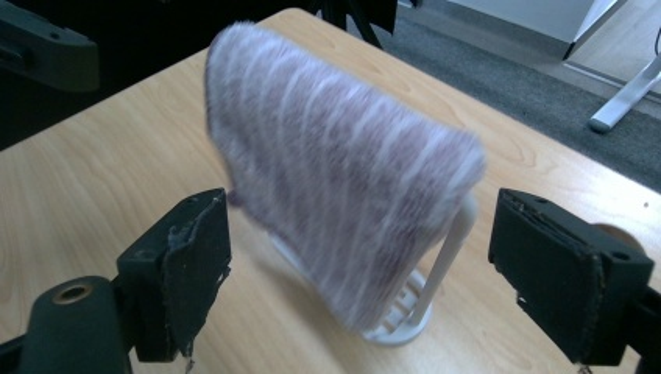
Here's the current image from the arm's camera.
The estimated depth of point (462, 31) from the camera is 1581 mm.
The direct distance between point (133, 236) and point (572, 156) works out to 452 mm.
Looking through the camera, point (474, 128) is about 379 mm away.
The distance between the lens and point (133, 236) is 333 mm.
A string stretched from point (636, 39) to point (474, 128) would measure 1668 mm.
